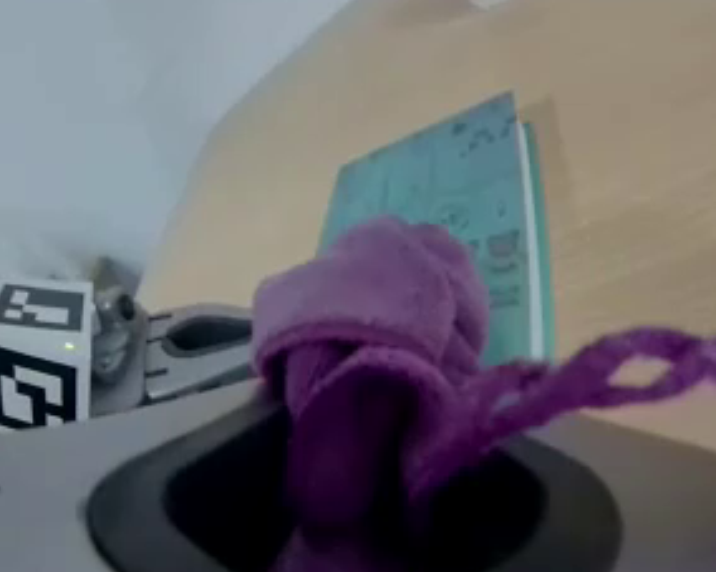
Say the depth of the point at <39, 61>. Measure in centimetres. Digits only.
82.7

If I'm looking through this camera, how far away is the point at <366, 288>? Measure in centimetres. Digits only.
9.9

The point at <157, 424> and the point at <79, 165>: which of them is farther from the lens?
point at <79, 165>

